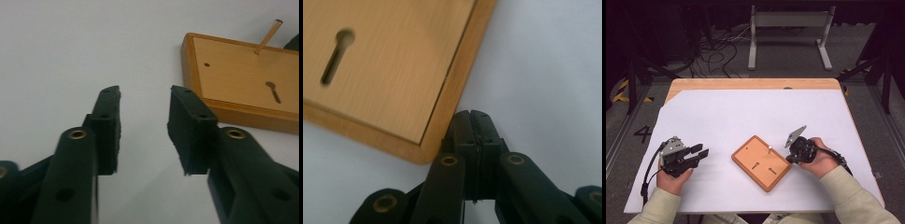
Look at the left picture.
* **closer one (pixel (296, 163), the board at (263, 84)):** Pixel (296, 163).
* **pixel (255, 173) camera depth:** 0.059 metres.
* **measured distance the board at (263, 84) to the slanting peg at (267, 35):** 0.070 metres.
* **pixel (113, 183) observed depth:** 0.143 metres.
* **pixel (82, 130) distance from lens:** 0.078 metres.
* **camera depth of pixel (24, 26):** 0.240 metres.
